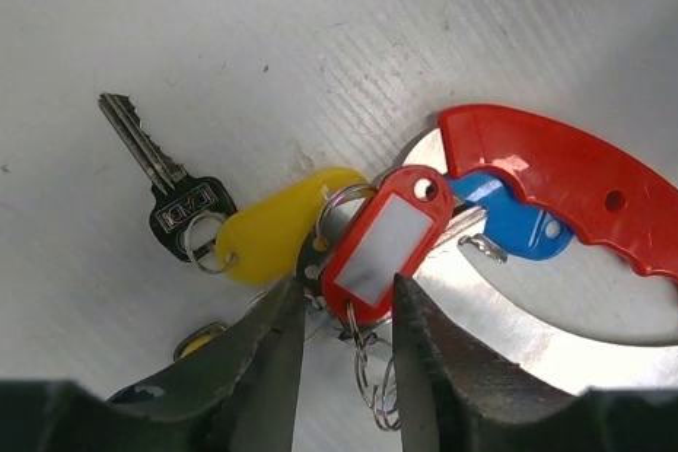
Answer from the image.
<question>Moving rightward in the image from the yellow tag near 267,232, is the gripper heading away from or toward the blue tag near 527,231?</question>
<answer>toward</answer>
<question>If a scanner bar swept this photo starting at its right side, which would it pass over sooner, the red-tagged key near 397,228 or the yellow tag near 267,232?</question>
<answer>the red-tagged key</answer>
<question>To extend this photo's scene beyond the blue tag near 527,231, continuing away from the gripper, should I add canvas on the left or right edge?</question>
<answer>right</answer>
